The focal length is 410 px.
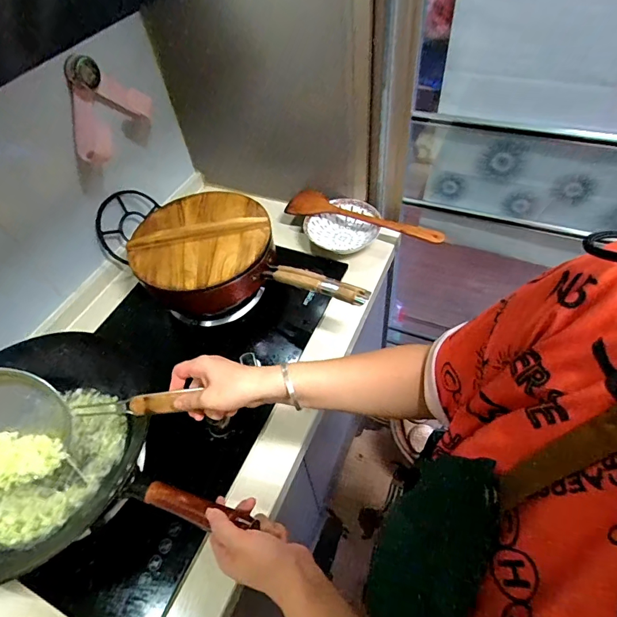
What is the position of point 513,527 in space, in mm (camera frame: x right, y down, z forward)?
(130, 139, 261)

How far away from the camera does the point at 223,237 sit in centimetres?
81.2

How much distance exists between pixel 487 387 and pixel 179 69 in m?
1.044

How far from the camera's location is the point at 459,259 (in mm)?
1736

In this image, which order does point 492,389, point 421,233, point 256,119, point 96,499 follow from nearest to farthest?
point 492,389 < point 96,499 < point 421,233 < point 256,119

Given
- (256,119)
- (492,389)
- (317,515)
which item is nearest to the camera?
(492,389)

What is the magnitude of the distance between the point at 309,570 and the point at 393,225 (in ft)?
2.250

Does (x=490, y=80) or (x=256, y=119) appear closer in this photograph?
(x=490, y=80)

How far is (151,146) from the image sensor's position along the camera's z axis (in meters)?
1.007

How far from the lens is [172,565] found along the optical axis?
0.598 m

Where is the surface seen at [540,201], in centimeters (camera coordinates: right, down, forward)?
(48.7, -22.6, 86.8)

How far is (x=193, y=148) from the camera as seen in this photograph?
47.27 inches

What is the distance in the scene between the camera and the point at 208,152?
120.2cm

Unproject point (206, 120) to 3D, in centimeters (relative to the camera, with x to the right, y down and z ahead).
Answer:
(-27.3, -50.3, 110.2)

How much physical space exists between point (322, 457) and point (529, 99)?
1.182m

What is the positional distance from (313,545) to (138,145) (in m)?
1.283

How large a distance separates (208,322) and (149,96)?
547mm

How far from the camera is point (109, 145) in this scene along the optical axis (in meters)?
0.895

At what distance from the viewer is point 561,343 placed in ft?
0.839

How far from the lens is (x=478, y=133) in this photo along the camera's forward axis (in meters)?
0.815

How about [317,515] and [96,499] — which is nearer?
[96,499]

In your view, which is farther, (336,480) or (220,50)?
(336,480)

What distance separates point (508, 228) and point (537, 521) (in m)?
0.820
